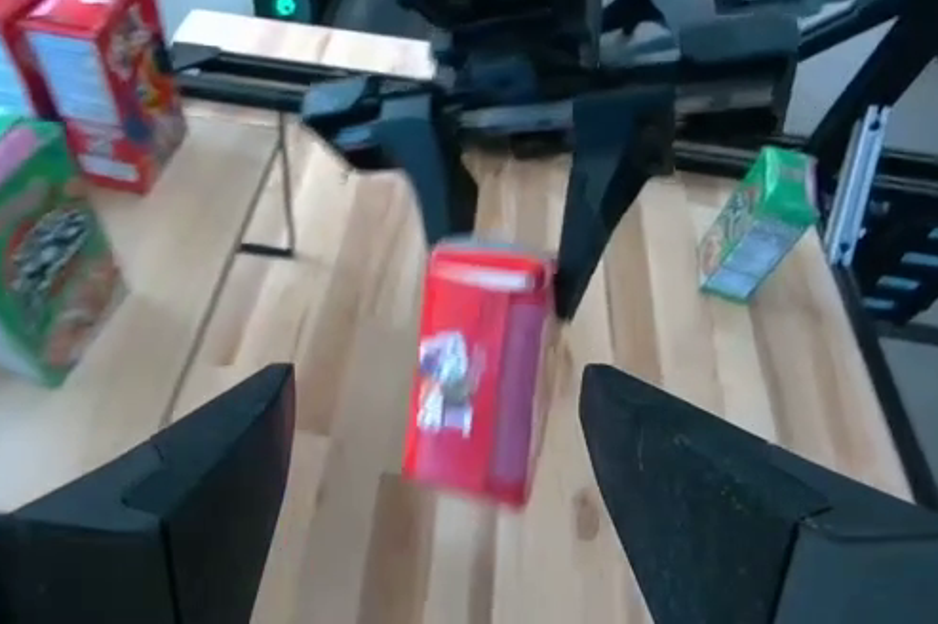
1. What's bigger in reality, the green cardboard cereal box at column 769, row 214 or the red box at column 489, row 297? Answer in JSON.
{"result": "green cardboard cereal box"}
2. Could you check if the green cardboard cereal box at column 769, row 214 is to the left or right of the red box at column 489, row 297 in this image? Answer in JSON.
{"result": "right"}
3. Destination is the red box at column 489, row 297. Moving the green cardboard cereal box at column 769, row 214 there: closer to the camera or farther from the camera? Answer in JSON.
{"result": "closer"}
